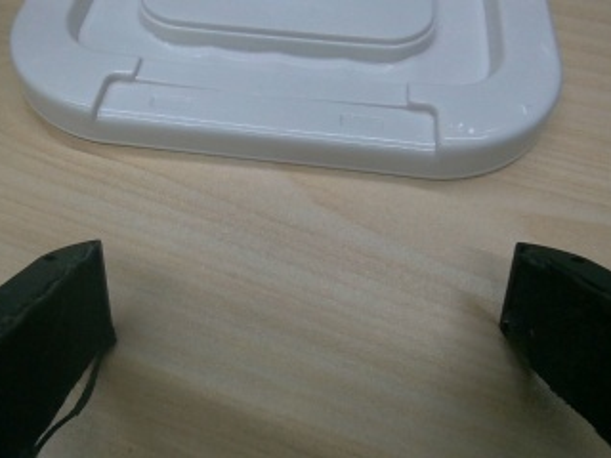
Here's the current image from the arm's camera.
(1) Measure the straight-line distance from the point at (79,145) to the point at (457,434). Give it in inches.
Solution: Approximately 4.8 inches.
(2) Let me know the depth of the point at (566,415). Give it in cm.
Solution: The point at (566,415) sits about 9.4 centimetres away.
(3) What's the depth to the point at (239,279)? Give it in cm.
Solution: Looks like 10.2 centimetres.
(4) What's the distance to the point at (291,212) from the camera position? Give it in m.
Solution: Roughly 0.112 metres.
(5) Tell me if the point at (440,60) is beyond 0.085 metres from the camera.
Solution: yes
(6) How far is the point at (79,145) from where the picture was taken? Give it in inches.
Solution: Approximately 4.6 inches.
